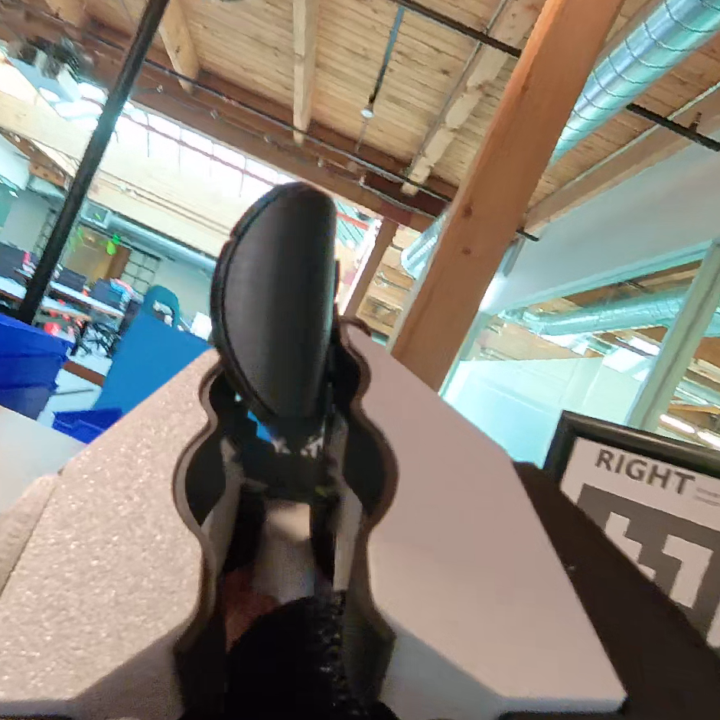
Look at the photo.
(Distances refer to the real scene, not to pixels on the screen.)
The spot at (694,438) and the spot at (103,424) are 389.4 centimetres apart.
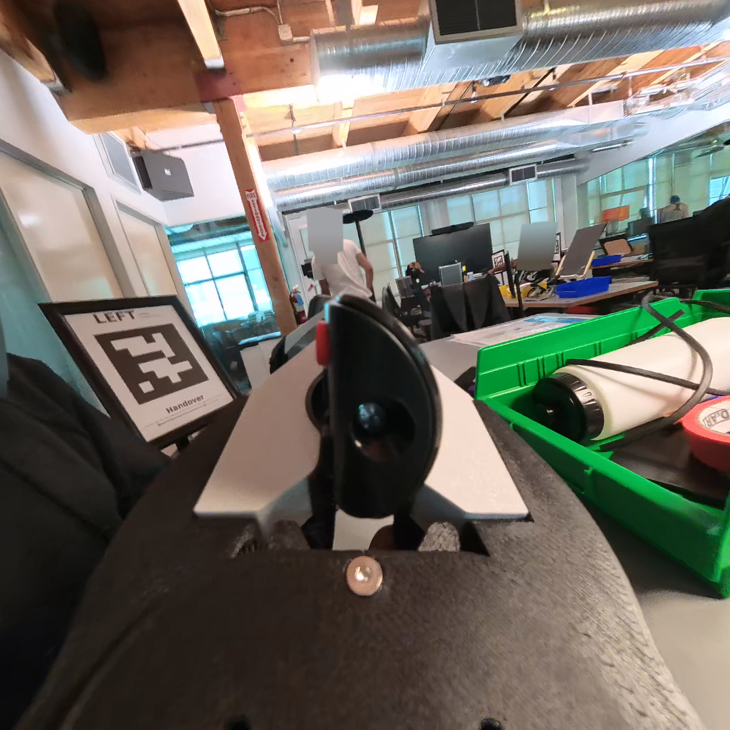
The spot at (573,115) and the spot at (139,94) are 554.0 centimetres apart.
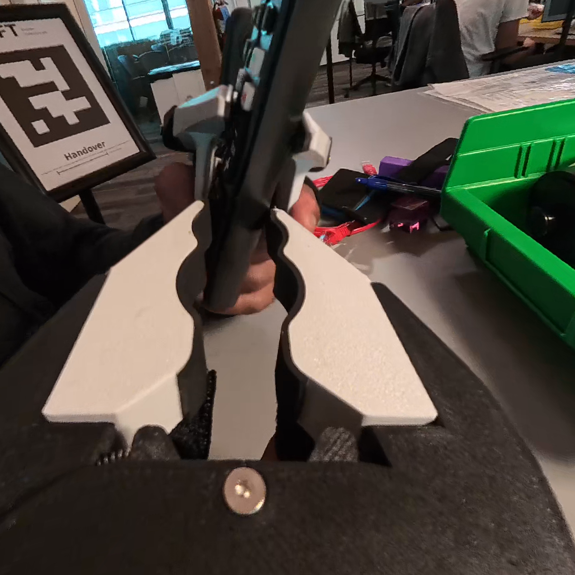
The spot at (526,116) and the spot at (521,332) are 15.3 centimetres apart.
